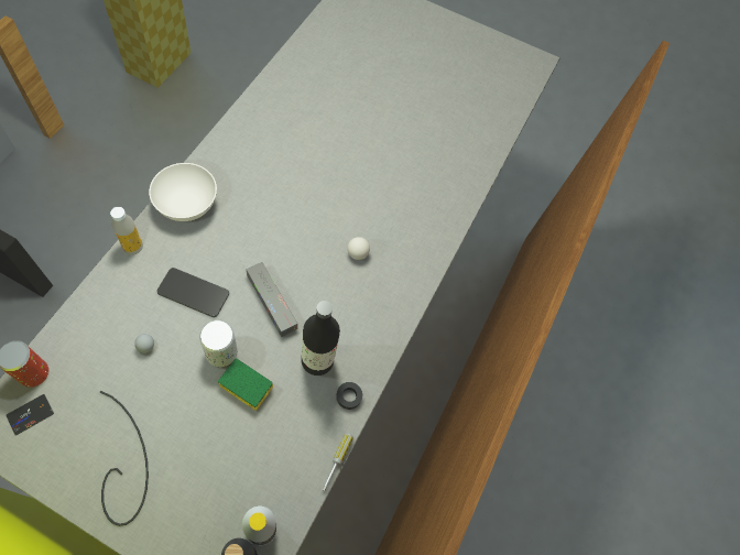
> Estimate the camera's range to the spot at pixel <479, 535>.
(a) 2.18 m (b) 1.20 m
a
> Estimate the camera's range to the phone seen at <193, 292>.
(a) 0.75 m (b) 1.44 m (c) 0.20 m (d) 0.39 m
b
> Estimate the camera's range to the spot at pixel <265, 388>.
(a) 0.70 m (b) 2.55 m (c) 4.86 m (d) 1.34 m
d
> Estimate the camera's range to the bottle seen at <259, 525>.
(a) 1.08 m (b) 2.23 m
a
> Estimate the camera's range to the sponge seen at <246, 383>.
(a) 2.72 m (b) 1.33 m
b
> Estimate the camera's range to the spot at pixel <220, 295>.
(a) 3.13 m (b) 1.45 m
b
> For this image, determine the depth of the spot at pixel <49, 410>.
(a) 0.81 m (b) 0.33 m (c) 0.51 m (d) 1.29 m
d
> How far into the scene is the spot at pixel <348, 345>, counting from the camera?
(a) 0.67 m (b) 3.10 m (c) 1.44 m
c
